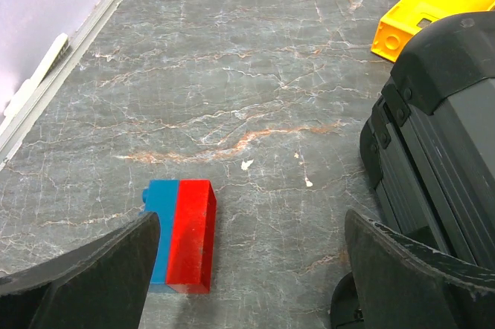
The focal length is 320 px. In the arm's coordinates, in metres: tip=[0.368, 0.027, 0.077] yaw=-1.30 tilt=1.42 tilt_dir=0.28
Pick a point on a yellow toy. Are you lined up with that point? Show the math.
Yellow toy: at (413, 14)
Where the gripper would land if it went straight down: (255, 261)
Error right in the image: about 0.153 m
Error up in the image: about 0.231 m
Image right, in the arm's axes = (cos(yaw), sin(yaw)) = (cos(-1.30), sin(-1.30)) = (0.267, -0.964)
Image up, in the arm's axes = (-sin(yaw), cos(yaw)) = (0.964, 0.267)
Move = error right * image right + error up * image up = 0.153 * (0.267, -0.964) + 0.231 * (0.964, 0.267) = (0.264, -0.086) m
Goal = tip + move = (0.368, 0.027) + (0.264, -0.086) = (0.632, -0.059) m
Distance to move = sqrt(0.264^2 + (-0.086)^2) = 0.278 m
Lined up (within 0.02 m)? 0.278 >= 0.02, so no
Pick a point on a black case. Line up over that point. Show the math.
Black case: at (464, 135)
Where the gripper would land if it went straight down: (255, 261)
Error right in the image: about 0.086 m
Error up in the image: about 0.018 m
Image right, in the arm's axes = (cos(yaw), sin(yaw)) = (cos(-1.30), sin(-1.30)) = (0.267, -0.964)
Image up, in the arm's axes = (-sin(yaw), cos(yaw)) = (0.964, 0.267)
Move = error right * image right + error up * image up = 0.086 * (0.267, -0.964) + 0.018 * (0.964, 0.267) = (0.040, -0.078) m
Goal = tip + move = (0.368, 0.027) + (0.040, -0.078) = (0.408, -0.051) m
Distance to move = sqrt(0.040^2 + (-0.078)^2) = 0.088 m
Lined up to begin with (within 0.02 m)? 0.088 >= 0.02, so no
